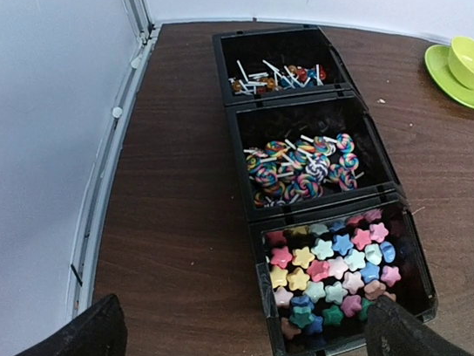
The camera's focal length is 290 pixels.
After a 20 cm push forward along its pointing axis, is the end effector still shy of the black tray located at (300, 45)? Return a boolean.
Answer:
True
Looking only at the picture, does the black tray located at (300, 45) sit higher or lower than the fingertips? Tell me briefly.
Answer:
In the picture, the black tray located at (300, 45) appears higher than the fingertips.
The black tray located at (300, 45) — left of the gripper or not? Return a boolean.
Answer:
False
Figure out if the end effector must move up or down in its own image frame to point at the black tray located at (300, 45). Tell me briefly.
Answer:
Go up to aim at the black tray located at (300, 45).
